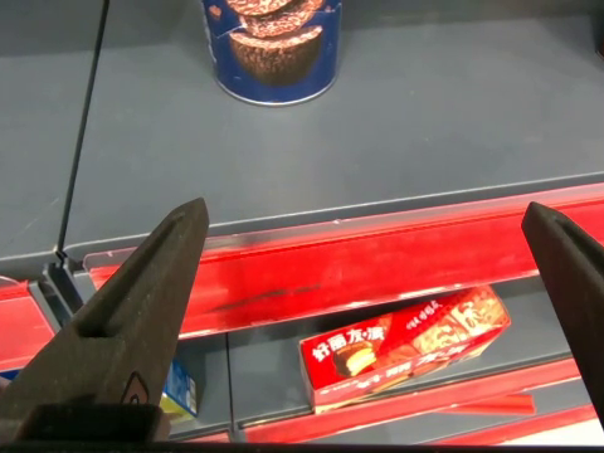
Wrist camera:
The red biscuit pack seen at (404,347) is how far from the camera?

About 0.427 metres.

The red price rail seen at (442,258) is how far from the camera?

About 0.182 metres.

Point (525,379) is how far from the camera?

About 0.517 metres.

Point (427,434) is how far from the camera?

About 0.523 metres.

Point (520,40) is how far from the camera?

About 0.234 metres.

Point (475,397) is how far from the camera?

About 0.512 metres.

